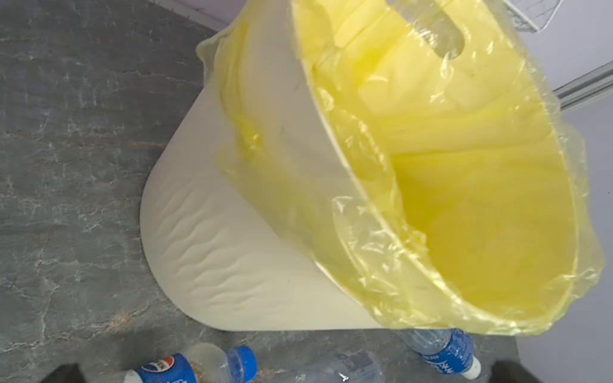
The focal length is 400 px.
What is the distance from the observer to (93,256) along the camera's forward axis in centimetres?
36.9

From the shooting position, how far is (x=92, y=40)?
0.428m

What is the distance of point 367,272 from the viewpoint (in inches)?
6.90

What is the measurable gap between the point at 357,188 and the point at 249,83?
0.250ft

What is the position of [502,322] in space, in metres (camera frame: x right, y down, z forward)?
(0.090, 0.056, 0.199)

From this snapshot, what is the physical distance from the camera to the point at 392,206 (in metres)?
0.175

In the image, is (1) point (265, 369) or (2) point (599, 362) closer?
(1) point (265, 369)

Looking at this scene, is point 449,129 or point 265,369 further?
point 265,369

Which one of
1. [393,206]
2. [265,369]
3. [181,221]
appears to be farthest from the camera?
[265,369]

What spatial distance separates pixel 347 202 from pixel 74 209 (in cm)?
31.3

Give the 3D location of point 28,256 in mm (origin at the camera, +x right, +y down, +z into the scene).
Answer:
(-241, 52, 337)

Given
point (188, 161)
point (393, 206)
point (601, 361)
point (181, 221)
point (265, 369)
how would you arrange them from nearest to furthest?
point (393, 206), point (188, 161), point (181, 221), point (265, 369), point (601, 361)

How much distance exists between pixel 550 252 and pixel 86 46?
18.47 inches

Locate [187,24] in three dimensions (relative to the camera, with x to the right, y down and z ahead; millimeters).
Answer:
(-161, -210, 517)

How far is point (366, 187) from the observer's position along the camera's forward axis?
169mm

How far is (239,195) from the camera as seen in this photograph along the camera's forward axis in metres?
0.229

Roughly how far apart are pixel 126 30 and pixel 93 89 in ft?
0.296

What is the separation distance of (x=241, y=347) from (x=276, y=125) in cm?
27.7

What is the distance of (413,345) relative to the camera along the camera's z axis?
1.855ft

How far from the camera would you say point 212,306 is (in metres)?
0.345

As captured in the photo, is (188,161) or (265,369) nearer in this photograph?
(188,161)

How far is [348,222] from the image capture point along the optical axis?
16.6 cm

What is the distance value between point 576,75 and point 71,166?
823mm
